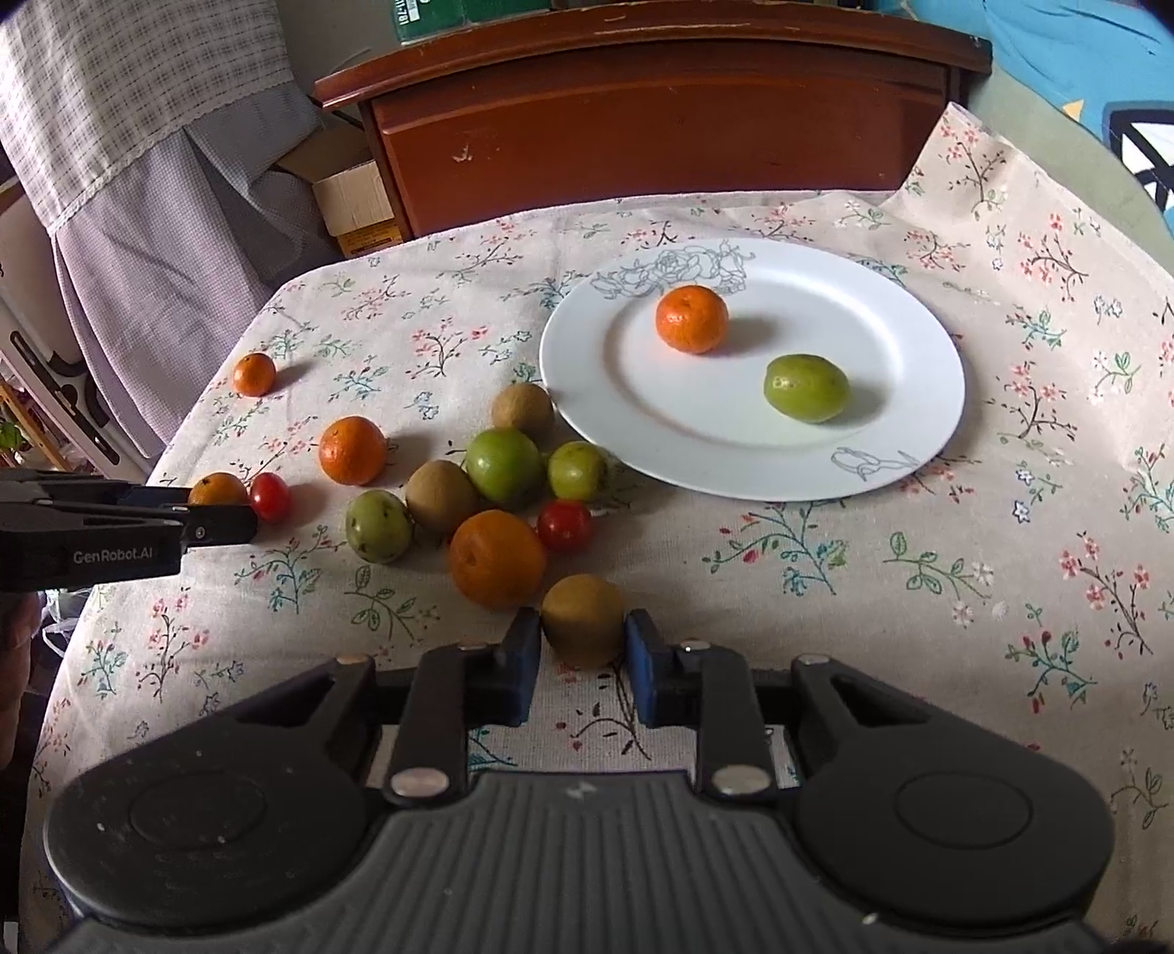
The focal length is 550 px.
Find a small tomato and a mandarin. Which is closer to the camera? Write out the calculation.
Small tomato: pixel (565, 525), depth ≈ 18.4 cm
Mandarin: pixel (692, 318), depth ≈ 23.6 cm
Comparison: 18.4 < 23.6
Closer: small tomato
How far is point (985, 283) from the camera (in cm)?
26.6
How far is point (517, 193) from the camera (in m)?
0.370
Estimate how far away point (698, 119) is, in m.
0.313
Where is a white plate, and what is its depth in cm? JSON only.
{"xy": [902, 434], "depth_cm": 19.4}
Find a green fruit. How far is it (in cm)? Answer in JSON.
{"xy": [805, 386], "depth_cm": 19.9}
